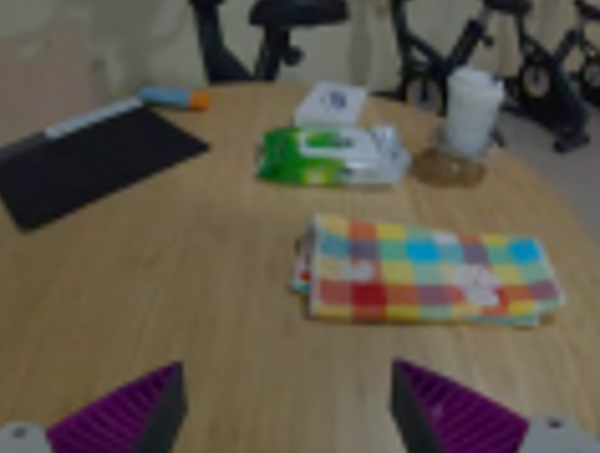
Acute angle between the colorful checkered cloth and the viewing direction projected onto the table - 90 deg
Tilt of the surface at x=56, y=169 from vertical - 86 deg
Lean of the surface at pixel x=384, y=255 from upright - 88 deg
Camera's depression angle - 38 deg
